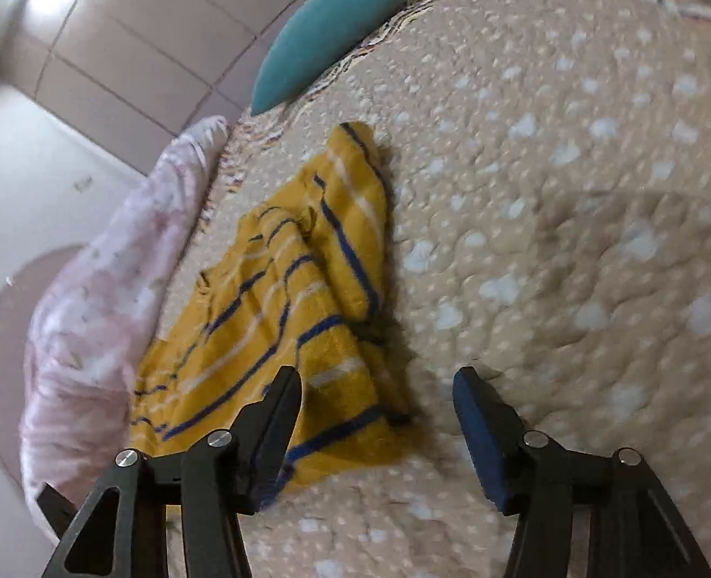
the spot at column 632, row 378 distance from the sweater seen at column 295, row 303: 13.3 centimeters.
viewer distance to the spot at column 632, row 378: 7.0 centimeters.
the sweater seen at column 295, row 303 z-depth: 14.6 centimeters.
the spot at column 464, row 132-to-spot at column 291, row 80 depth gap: 40.8 centimeters.
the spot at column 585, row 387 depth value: 8.2 centimeters.
